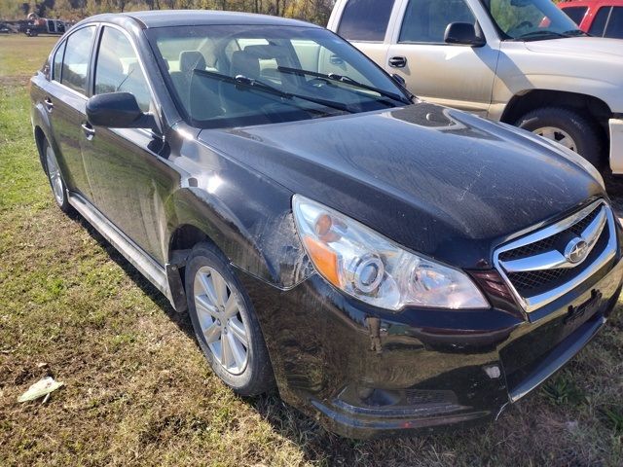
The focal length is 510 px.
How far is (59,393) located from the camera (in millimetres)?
2496

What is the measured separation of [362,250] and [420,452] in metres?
0.96

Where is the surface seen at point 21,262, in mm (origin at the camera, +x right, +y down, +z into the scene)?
(-2146, 213, 3775)

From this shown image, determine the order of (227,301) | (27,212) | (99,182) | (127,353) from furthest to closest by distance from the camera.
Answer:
(27,212), (99,182), (127,353), (227,301)

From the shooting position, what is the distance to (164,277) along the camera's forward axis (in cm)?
270

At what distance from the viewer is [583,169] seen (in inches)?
96.3

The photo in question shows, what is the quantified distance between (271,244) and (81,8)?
6017 centimetres

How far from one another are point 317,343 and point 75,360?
1626 millimetres

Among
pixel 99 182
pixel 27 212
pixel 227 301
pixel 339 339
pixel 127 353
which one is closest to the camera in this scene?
pixel 339 339

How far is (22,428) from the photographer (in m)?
2.30

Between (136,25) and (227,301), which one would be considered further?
(136,25)

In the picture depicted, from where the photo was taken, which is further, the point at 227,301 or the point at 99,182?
the point at 99,182

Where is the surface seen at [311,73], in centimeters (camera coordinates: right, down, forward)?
(0, -97, 308)

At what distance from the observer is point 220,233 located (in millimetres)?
2072

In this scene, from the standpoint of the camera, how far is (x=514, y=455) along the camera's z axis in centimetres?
206

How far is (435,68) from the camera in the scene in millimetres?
5066

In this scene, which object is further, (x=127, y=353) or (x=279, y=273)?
(x=127, y=353)

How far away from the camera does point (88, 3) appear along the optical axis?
50781 mm

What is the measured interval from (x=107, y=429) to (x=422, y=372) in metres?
1.46

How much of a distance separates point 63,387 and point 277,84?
1954 millimetres

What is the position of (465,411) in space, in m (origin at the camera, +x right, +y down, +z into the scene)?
(0.54, 0.62, 1.77)

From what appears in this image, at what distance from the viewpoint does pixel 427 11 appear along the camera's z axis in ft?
17.0

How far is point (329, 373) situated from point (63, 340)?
1843mm
